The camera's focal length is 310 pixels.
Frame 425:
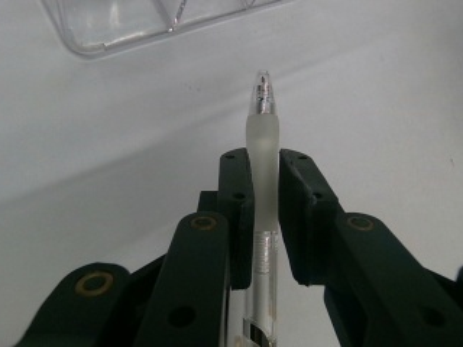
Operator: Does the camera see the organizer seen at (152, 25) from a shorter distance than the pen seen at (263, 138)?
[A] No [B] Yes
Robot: A
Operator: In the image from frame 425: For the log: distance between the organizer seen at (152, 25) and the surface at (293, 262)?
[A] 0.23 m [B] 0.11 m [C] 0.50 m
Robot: B
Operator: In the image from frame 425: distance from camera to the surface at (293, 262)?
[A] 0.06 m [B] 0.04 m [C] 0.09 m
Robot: C
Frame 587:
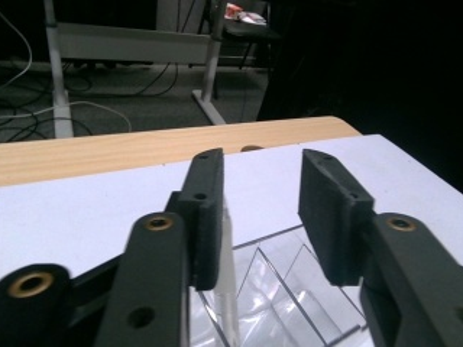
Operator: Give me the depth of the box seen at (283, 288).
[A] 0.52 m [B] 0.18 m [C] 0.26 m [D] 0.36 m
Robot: C
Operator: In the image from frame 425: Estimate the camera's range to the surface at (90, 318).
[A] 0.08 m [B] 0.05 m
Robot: B
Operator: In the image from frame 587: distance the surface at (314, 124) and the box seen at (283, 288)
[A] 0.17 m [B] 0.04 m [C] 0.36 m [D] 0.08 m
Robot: C
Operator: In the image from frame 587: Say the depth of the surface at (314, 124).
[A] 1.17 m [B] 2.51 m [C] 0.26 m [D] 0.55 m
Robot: D
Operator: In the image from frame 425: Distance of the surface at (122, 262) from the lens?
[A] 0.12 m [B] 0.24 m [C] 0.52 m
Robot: A
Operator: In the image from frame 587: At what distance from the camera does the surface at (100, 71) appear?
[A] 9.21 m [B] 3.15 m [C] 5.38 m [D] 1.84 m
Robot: D
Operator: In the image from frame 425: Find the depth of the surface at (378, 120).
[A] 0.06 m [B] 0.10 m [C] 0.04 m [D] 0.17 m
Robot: D
